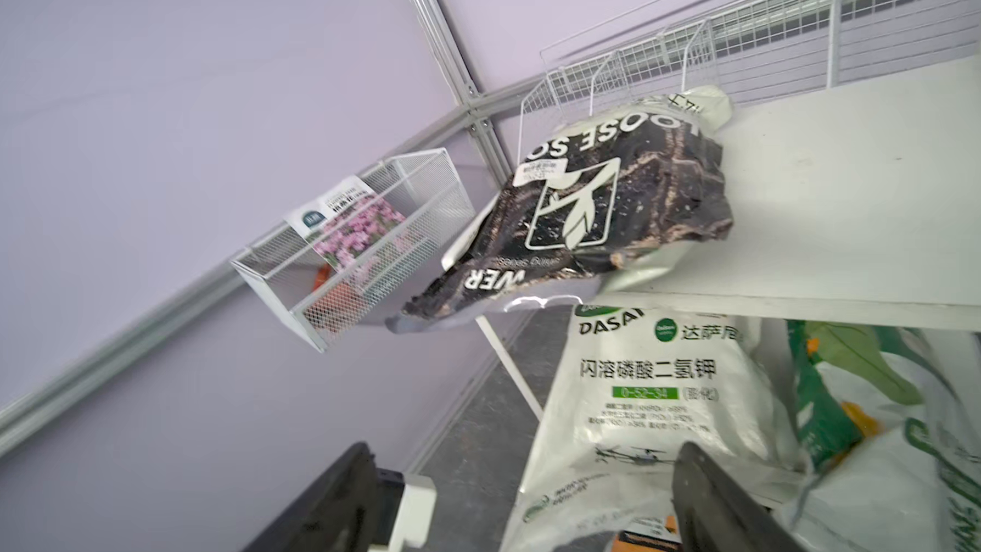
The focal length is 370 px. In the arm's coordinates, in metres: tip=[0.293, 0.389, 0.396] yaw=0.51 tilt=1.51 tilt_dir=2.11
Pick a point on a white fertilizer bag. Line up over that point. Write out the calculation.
White fertilizer bag: at (645, 391)
Going straight down, the gripper lands at: (576, 549)
Error right in the picture: about 0.034 m
Error up in the picture: about 0.139 m
Picture right, in the arm's axes = (cos(yaw), sin(yaw)) = (cos(0.51), sin(0.51)) = (0.873, 0.488)
Picture up, in the arm's axes = (-sin(yaw), cos(yaw)) = (-0.488, 0.873)
Move = error right * picture right + error up * picture up = 0.034 * (0.873, 0.488) + 0.139 * (-0.488, 0.873) = (-0.038, 0.138) m
New position = tip + move = (0.293, 0.389) + (-0.038, 0.138) = (0.255, 0.527) m
Length of the move = sqrt((-0.038)^2 + 0.138^2) = 0.143 m
Lined up before moving (within 0.02 m)? 0.143 >= 0.02, so no
